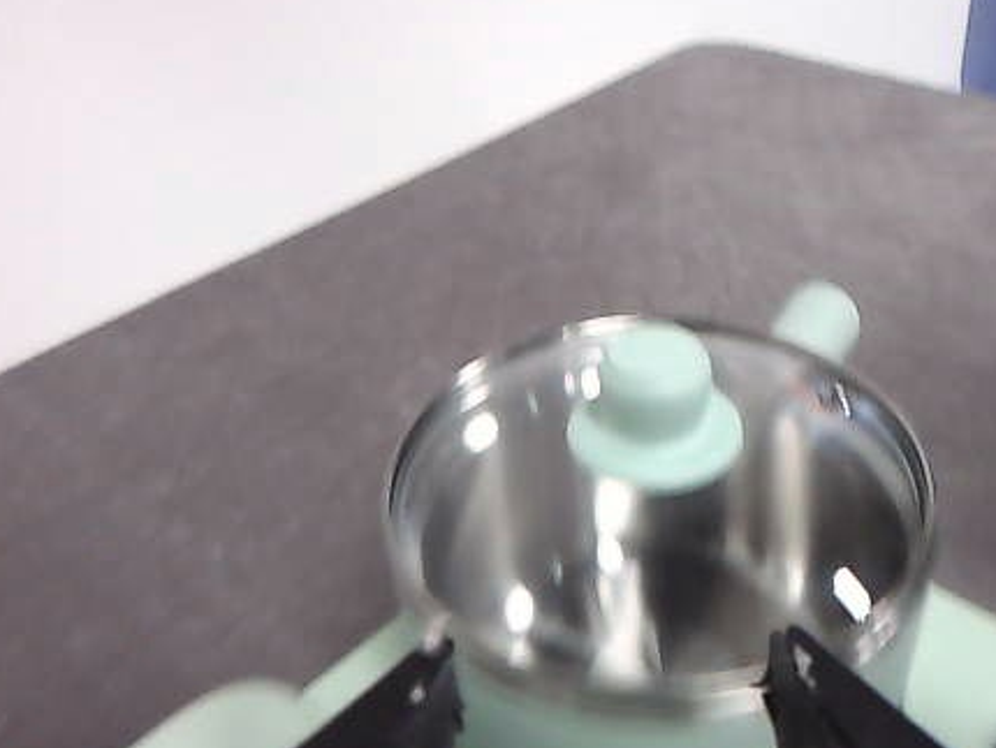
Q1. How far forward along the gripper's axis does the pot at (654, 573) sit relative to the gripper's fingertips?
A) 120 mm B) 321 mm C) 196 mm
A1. C) 196 mm

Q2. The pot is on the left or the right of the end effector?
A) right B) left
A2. A) right

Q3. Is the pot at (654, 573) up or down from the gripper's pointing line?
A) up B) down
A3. B) down

